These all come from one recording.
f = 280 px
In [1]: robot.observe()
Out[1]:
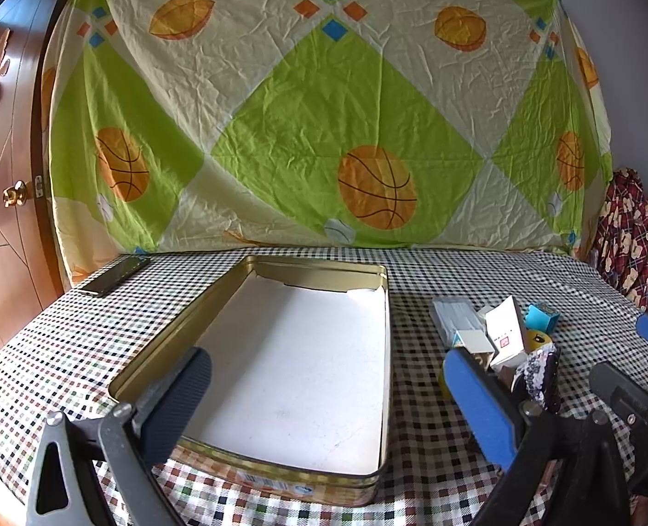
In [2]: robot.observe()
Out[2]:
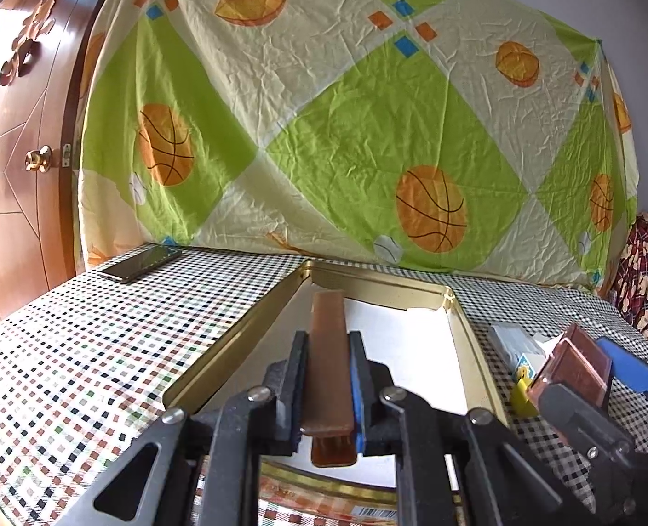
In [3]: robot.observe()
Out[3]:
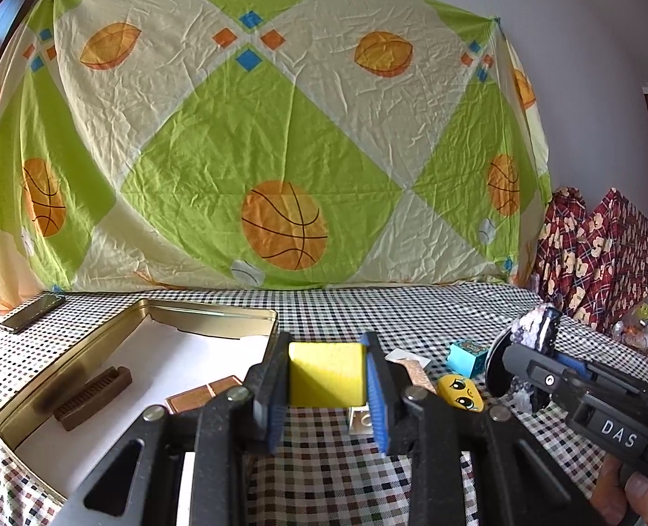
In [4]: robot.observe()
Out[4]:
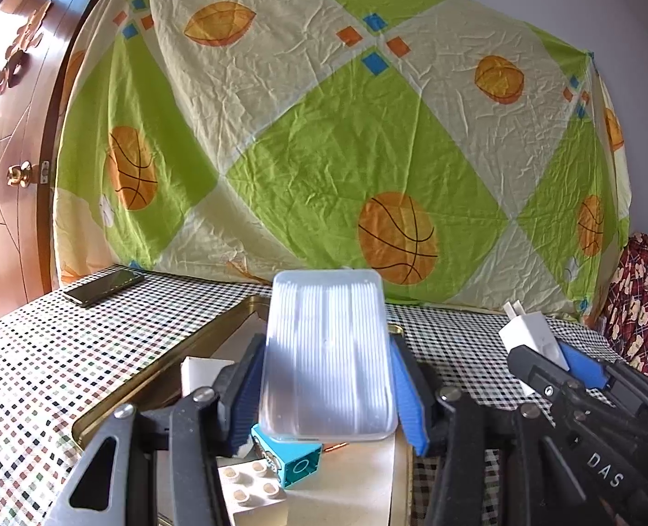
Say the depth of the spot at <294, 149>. 17.0 inches
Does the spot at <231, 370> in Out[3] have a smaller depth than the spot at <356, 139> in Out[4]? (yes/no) yes
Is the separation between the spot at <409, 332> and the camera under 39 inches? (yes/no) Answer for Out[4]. yes
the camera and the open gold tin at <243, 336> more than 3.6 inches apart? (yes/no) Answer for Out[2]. yes
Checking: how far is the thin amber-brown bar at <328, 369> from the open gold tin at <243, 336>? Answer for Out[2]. 5.6 inches
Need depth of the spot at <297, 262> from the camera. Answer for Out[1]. 15.5 inches
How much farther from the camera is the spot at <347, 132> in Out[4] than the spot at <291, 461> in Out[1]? 10.7 inches
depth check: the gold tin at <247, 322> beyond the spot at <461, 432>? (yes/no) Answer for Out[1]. yes
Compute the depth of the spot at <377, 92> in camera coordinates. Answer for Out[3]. 18.6 inches
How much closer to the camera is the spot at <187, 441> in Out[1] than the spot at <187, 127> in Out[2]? 12.2 inches
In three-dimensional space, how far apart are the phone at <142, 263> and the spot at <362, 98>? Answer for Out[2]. 18.3 inches
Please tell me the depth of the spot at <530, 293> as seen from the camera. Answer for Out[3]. 21.7 inches
